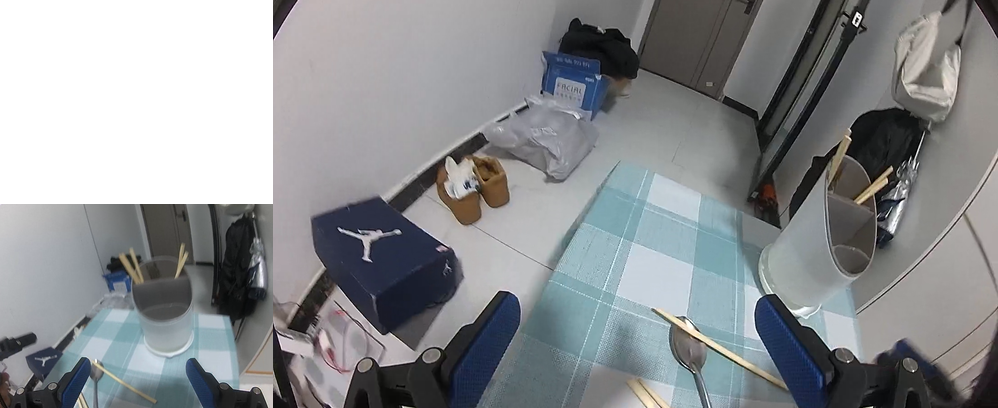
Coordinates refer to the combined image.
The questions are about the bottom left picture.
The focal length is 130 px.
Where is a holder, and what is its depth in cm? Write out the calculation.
Position in the image: (167, 320)
Edges: (134, 308), (192, 306)
Apparent span = √((192 - 134)² + (308 - 306)²) = 58 px
True span ≈ 9.6 cm
Depth = focal length · true span / apparent span = 130 · 9.6 / 58 = 21.5 cm
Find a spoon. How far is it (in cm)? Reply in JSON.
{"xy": [95, 387], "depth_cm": 23.5}
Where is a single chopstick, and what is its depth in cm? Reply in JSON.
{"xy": [125, 384], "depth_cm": 22.8}
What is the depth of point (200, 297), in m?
1.190
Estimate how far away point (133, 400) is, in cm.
20.3
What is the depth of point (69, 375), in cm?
7.7
